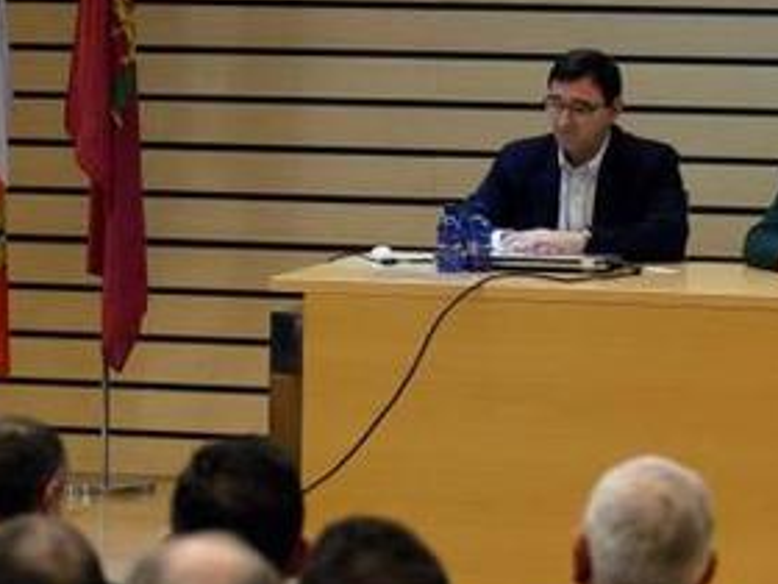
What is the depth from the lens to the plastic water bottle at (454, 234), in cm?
996.0
